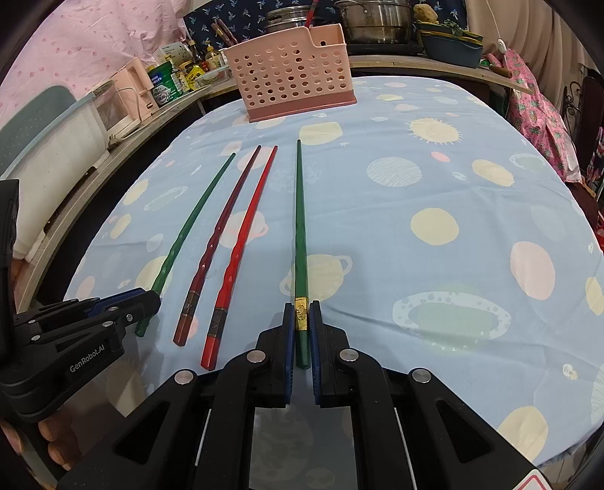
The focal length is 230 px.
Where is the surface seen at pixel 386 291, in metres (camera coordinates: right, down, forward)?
(0.047, 0.022, 0.126)

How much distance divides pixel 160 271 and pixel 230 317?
0.10 metres

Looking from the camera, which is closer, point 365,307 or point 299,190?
point 365,307

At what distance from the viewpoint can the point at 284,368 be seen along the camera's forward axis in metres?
0.07

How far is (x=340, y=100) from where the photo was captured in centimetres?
31.3

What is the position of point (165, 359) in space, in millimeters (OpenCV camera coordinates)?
(-95, 73, 129)

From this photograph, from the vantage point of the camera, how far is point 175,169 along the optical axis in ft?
1.04

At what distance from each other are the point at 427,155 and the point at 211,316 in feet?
0.77

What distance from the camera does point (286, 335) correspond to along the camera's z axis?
9.1 cm

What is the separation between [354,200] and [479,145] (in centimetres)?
18.1

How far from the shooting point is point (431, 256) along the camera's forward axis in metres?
0.13

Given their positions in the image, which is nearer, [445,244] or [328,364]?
[328,364]

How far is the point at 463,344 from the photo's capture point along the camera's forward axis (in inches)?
3.75

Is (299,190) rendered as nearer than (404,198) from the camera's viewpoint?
No

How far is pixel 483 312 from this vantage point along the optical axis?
10.1 centimetres

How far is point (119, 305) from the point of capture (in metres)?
0.12

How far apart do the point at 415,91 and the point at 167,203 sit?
0.46 metres

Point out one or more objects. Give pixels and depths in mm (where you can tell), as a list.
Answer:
- basket [290,78]: 289 mm
- pink kettle [132,90]
